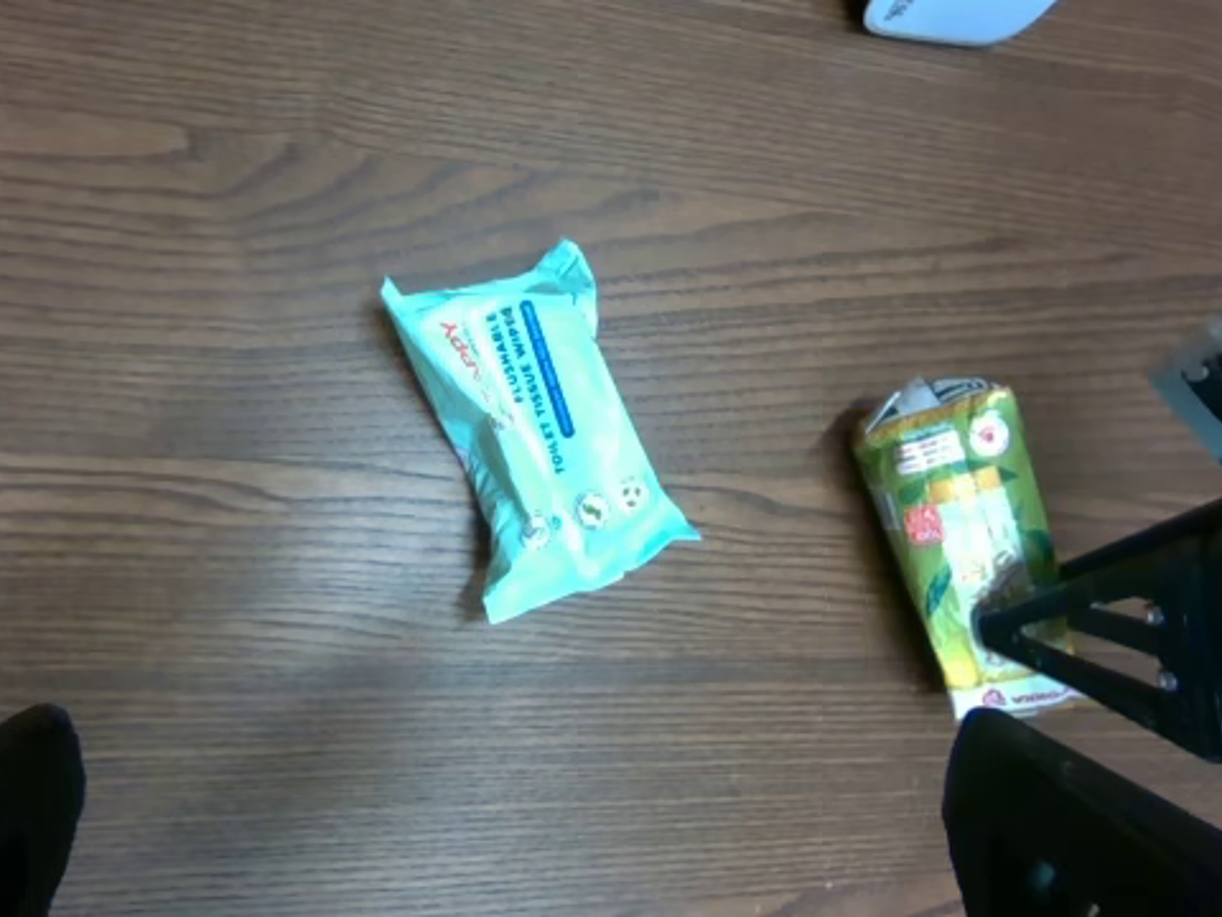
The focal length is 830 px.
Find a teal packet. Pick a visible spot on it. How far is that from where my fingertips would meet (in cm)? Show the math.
Where the fingertips would meet: at (490, 754), depth: about 9.5 cm
Teal packet: at (500, 334), depth: about 28.6 cm
Forward = object depth - fingertip depth = 28.6 - 9.5 = 19.1 cm
Right of the fingertips: about 0.1 cm
Down from the fingertips: about -7.7 cm
Distance = sqrt(forward^2 + right^2 + down^2) = sqrt(19.1^2 + 0.1^2 + (-7.7)^2) = 20.6 cm
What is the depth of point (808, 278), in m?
0.358
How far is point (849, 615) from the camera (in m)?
0.341
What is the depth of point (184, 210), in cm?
29.7
